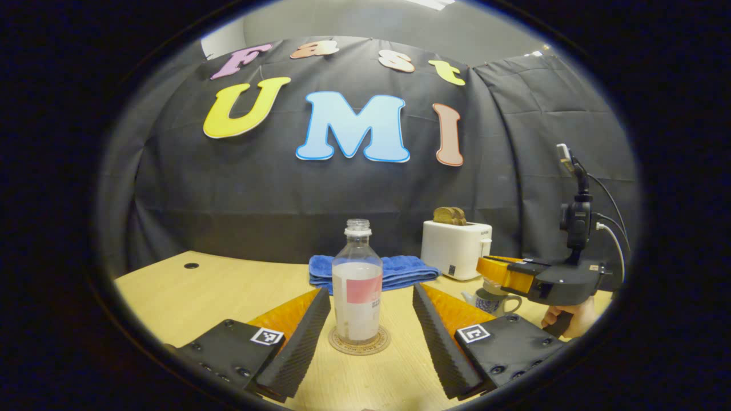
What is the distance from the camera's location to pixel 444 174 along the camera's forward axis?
51.6 centimetres

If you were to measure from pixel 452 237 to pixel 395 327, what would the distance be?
26.0 centimetres

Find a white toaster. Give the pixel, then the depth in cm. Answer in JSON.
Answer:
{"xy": [455, 249], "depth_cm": 37.3}

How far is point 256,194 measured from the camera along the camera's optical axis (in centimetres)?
44.7

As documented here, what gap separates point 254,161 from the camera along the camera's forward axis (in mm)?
440

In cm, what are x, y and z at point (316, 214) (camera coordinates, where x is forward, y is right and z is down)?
(47.4, -13.2, 1.3)

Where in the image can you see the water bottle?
(357, 282)

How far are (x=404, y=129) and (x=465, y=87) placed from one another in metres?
0.450

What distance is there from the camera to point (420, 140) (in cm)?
50.0

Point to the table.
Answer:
(217, 285)

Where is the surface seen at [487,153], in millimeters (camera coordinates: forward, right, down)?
(536, 452, -239)

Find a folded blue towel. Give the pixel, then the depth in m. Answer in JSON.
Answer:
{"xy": [400, 269], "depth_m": 0.410}

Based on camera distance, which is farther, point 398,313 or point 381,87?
point 381,87

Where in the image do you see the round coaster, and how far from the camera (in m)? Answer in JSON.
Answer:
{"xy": [359, 341], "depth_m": 0.173}

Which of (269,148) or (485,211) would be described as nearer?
(269,148)

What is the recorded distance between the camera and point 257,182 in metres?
0.445

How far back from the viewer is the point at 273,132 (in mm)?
442

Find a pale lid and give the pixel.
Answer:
[492, 287]

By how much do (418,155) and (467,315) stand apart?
0.504 meters

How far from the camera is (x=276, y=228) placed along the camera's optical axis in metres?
0.462

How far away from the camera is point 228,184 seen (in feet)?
1.415

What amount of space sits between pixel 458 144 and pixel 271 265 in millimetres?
731

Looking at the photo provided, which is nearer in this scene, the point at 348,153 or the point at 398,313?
the point at 398,313
